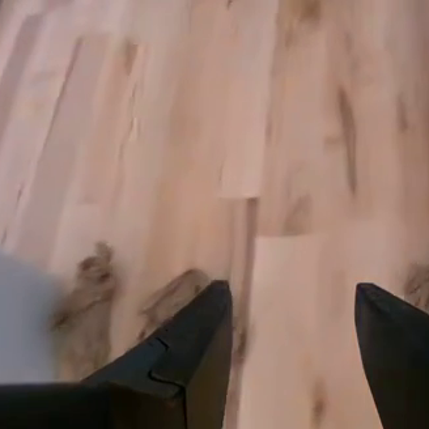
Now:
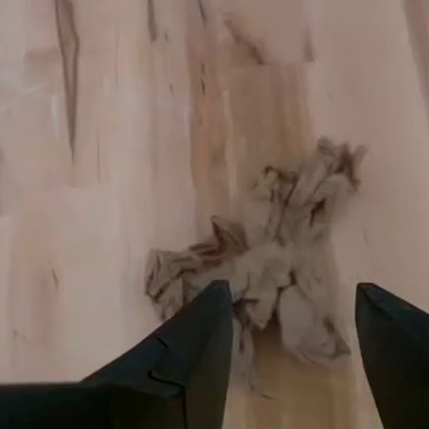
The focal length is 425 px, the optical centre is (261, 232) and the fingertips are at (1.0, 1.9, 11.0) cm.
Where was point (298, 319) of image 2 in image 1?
out of view
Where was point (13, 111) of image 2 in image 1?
[317, 174]
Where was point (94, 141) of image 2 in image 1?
[367, 194]
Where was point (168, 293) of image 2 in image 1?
[419, 290]
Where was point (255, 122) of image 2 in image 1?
out of view
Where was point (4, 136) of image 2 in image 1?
[312, 188]
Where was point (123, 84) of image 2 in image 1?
[384, 158]
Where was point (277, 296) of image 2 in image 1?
out of view
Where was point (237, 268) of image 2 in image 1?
out of view
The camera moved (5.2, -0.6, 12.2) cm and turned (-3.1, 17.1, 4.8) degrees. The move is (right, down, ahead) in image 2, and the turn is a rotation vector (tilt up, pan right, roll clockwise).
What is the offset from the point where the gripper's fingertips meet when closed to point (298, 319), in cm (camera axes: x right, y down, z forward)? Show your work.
In image 1: out of view, so can't triangulate
Depth ≈ 15.1 cm
Right of the camera = (x - centre x) * depth / focal length = (298 - 261) * 15.1 / 425 = 1.3 cm
Down from the camera = (y - centre y) * depth / focal length = (319 - 232) * 15.1 / 425 = 3.1 cm
From the fingertips = (right, down, depth) - fingertips = (1.3, 3.1, 15.1) - (1.0, 1.9, 11.0) = (0.3, 1.2, 4.1) cm
Between the fingers? no
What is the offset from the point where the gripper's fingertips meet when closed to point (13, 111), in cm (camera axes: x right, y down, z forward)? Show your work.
In image 1: (317, 174)
Lens distortion: small
With the camera's turn undone = (317, 174) rotated by (3.1, -17.1, -4.8) degrees = (183, 151)
Shift in x = 183 - 13 = 170 px
Pixels from centre = 183 - 261 = -78 px
Depth = (focal length * move right - pixels from centre * move ahead) / shift = (425 * 5.2 - (-78) * 12.2) / 170 = (2210 - (-951.6)) / 170 = 3161.6 / 170 = 18.6 cm
Right of the camera = (x - centre x) * depth / focal length = (13 - 261) * 18.6 / 425 = -10.9 cm
Down from the camera = (y - centre y) * depth / focal length = (111 - 232) * 18.6 / 425 = -5.3 cm
From the fingertips = (right, down, depth) - fingertips = (-10.9, -5.3, 18.6) - (1.0, 1.9, 11.0) = (-11.9, -7.2, 7.6) cm
Between the fingers? no
